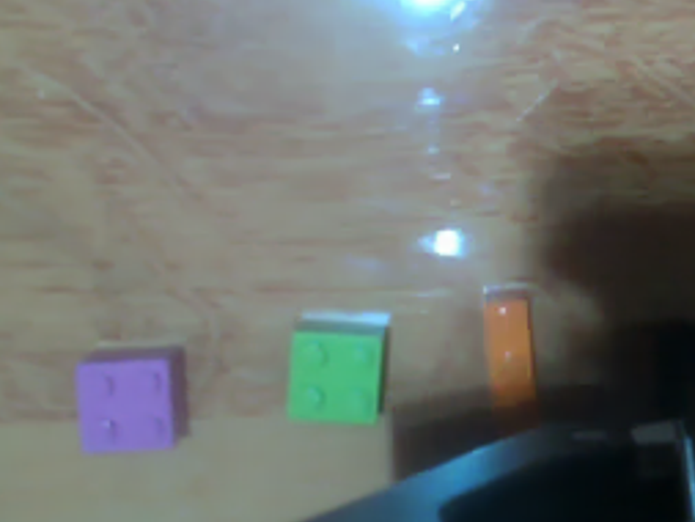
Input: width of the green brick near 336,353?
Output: 0.6 inches.
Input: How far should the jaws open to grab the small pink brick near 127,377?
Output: 0.7 inches.
